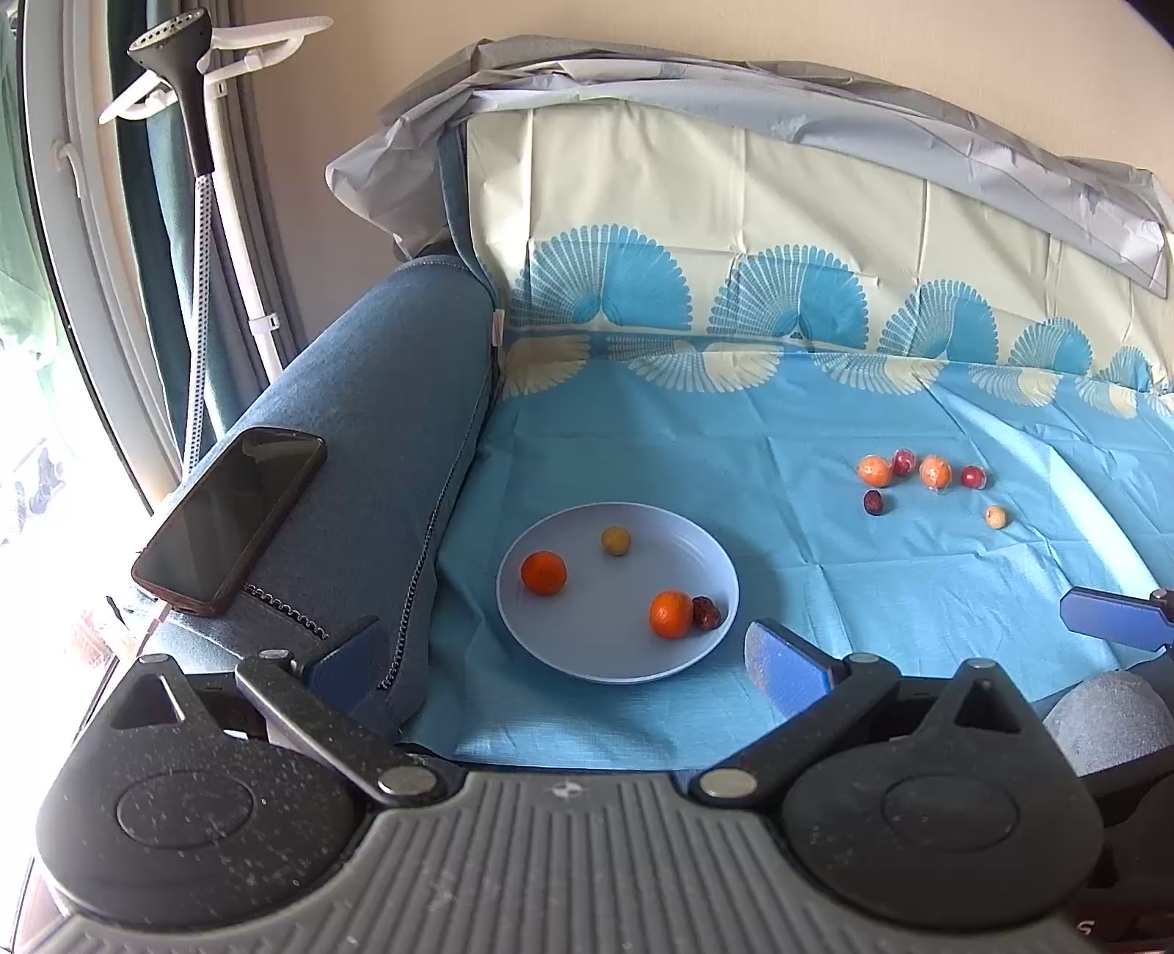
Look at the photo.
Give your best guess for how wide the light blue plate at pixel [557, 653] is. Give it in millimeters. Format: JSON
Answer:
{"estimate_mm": 198}
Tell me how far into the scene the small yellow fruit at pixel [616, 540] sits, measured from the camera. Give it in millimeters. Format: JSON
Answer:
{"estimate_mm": 487}
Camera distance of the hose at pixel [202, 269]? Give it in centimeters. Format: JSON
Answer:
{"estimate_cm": 59.2}
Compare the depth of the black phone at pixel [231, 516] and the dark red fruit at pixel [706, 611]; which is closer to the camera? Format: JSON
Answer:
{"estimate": "black phone"}
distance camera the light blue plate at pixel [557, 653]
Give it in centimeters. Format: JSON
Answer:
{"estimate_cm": 40.0}
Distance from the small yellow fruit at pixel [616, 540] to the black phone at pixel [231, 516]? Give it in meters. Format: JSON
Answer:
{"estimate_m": 0.319}
